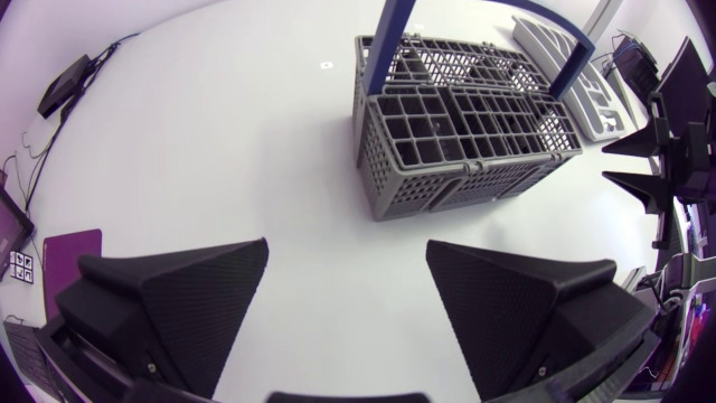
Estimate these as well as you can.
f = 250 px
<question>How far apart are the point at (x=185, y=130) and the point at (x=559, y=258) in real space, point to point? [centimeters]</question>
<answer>55.3 centimeters</answer>
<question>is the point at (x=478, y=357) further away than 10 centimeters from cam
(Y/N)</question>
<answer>N</answer>
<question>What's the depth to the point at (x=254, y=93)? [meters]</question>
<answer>0.330 meters</answer>
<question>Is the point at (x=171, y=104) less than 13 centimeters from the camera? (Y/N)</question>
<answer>N</answer>
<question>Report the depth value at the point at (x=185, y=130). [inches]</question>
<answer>11.8 inches</answer>
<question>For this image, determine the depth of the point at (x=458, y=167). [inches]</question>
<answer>6.1 inches</answer>
